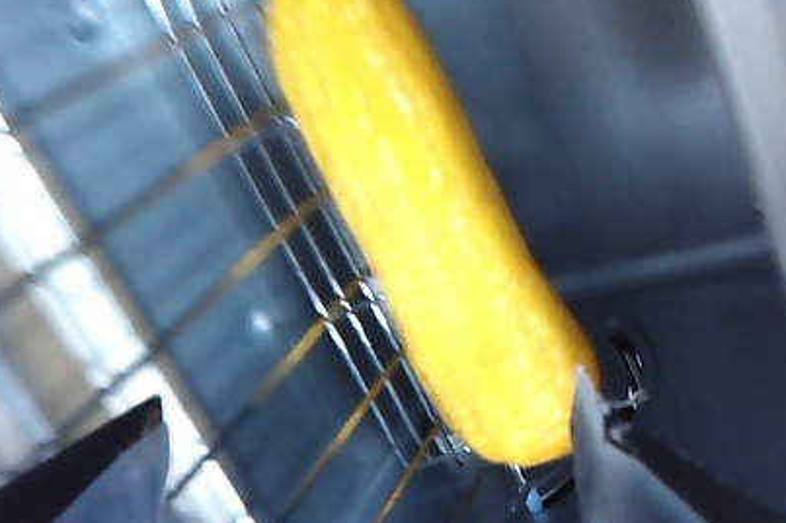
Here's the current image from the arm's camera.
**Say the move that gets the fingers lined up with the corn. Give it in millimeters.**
10mm right, 4mm up

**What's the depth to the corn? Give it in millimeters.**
~201mm

